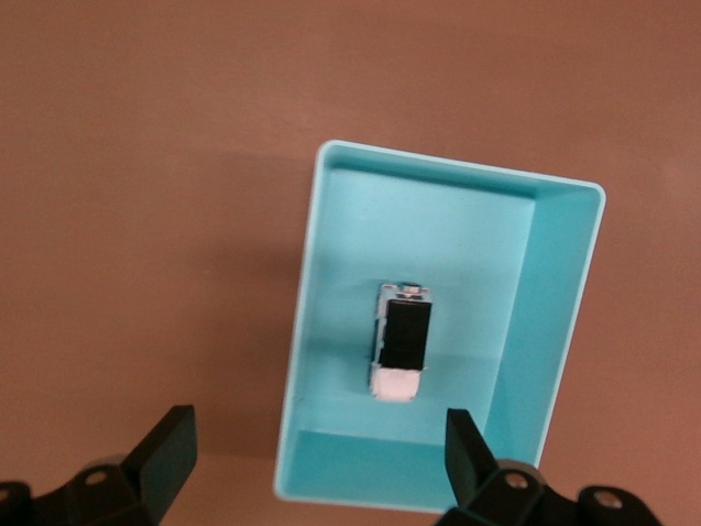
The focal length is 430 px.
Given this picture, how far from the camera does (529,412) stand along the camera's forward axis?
410 mm

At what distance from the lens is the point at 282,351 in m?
0.462

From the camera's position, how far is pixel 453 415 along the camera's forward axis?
14.1 centimetres

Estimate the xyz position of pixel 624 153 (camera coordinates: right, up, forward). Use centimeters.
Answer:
(28.9, 11.6, 44.4)

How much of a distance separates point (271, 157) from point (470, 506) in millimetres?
386

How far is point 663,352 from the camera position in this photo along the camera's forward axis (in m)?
0.484

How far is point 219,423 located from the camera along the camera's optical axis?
0.473 m

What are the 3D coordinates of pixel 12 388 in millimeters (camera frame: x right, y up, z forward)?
(-365, -136, 457)

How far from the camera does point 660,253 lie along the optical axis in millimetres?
465

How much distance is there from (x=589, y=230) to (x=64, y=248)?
1.649 ft

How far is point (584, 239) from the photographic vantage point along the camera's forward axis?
365 mm

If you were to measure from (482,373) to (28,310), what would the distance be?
1.619 ft

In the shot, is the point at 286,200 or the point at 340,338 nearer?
the point at 286,200

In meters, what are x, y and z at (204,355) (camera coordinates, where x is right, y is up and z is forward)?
(-0.158, -0.101, 0.459)

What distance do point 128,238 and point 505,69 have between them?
1.376 feet

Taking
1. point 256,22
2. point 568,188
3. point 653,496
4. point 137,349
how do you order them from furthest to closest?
point 653,496 > point 137,349 > point 256,22 > point 568,188

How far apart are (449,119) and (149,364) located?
0.409 m

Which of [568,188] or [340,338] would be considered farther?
[340,338]

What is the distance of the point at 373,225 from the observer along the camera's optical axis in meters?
0.445

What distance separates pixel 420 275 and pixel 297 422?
8.00 inches

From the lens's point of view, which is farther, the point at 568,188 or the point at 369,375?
the point at 369,375

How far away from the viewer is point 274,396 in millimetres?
471

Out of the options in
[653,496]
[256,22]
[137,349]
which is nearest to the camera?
[256,22]
